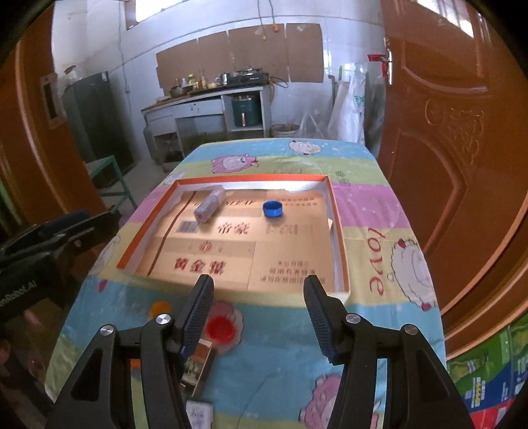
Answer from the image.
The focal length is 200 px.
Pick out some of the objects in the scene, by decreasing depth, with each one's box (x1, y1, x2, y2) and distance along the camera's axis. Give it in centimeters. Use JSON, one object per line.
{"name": "black gas stove", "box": [225, 71, 269, 88], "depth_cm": 126.3}
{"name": "white plastic bag", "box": [296, 111, 325, 139], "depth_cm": 117.1}
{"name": "white plastic bag", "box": [328, 63, 366, 145], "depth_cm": 115.5}
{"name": "green metal stool", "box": [85, 155, 138, 212], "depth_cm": 110.7}
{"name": "small white box", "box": [194, 186, 226, 224], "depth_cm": 33.2}
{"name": "blue bottle cap", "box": [263, 201, 282, 217], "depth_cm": 32.1}
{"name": "red bottle cap", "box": [206, 316, 235, 344], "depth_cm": 19.1}

